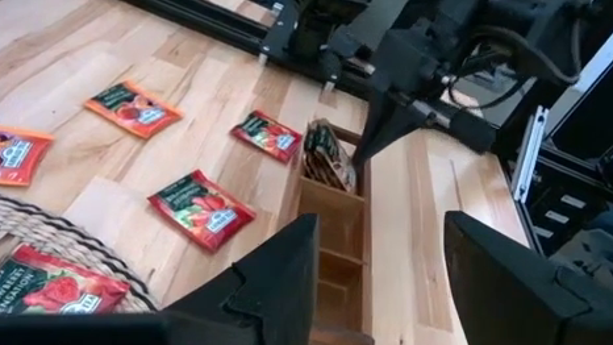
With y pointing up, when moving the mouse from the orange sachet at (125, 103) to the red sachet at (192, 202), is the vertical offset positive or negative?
negative
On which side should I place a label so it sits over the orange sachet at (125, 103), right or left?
left
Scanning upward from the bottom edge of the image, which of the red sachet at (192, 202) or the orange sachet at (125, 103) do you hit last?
the orange sachet
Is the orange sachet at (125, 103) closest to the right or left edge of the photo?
left
